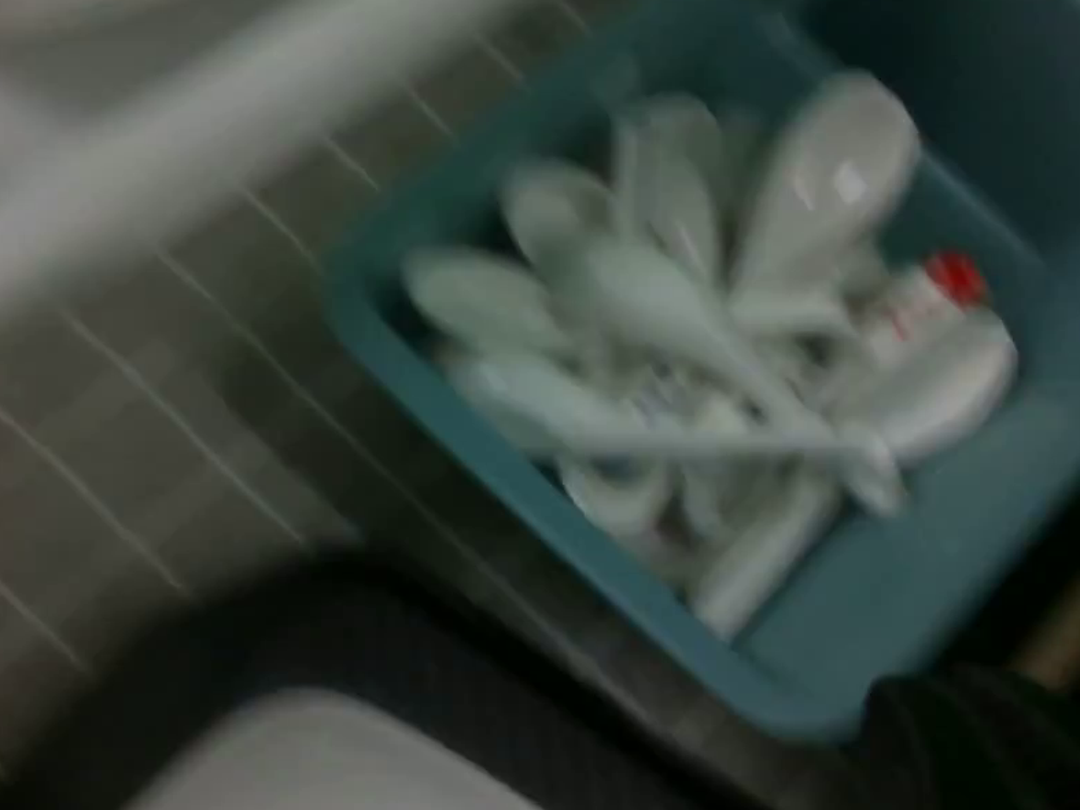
[INFO] longest side of the spoon near 843,162: 82 millimeters.
[INFO] true width of the spoon near 843,162: 44 millimeters.
